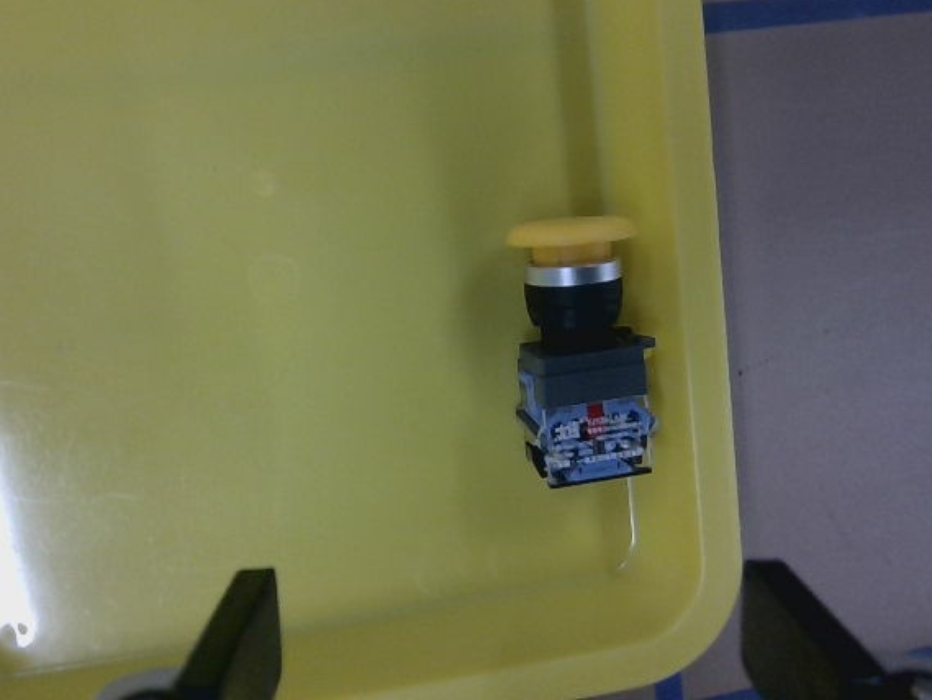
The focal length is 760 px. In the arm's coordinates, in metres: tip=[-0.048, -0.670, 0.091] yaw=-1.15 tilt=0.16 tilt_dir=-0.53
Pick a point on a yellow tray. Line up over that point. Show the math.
Yellow tray: at (236, 151)
Where the gripper would land: (450, 480)
Error right in the image ≈ -0.064 m
Error up in the image ≈ 0.105 m
Image right, in the arm's axes = (cos(yaw), sin(yaw)) = (cos(-1.15), sin(-1.15)) = (0.408, -0.913)
Image up, in the arm's axes = (-sin(yaw), cos(yaw)) = (0.913, 0.408)
Move = error right · image right + error up · image up = -0.064 · (0.408, -0.913) + 0.105 · (0.913, 0.408) = (0.070, 0.101) m
Goal = tip + move = (-0.048, -0.670) + (0.070, 0.101) = (0.022, -0.569) m
Distance to move = √(0.070² + 0.101²) = 0.123 m
Lined up before the move (within 0.02 m)? 0.123 ≥ 0.02, so no
